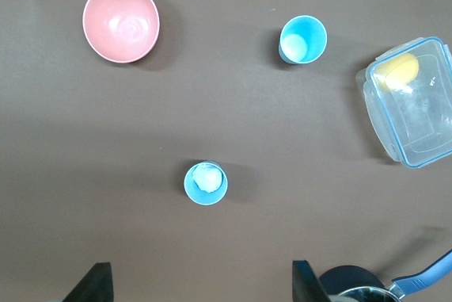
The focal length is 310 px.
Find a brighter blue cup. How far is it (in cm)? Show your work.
Location: (303, 37)
Edge pixels: (303, 15), (303, 63)
Size in the image = 63 - 15 = 48 px
Physical size ≈ 8.2 cm
Depth = focal length × physical size / size in the image = 310 × 8.2 / 48 = 53.0 cm
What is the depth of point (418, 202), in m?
0.61
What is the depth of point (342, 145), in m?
0.60
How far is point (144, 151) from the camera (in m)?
0.61
